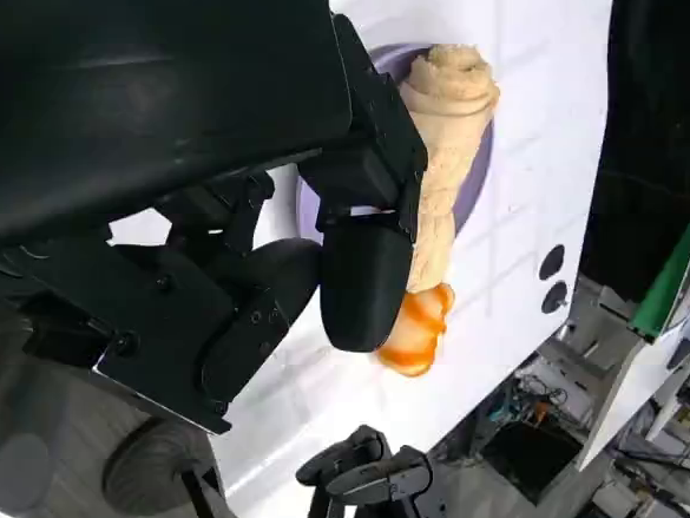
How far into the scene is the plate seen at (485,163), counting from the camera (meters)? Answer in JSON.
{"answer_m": 0.407}
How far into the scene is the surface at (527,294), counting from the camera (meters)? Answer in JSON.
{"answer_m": 0.654}
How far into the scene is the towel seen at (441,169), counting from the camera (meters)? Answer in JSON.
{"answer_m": 0.318}
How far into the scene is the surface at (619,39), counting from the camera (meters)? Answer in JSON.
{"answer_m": 0.739}
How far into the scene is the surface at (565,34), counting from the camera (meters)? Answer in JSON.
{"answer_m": 0.434}
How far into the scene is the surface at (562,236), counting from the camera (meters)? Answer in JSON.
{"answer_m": 0.637}
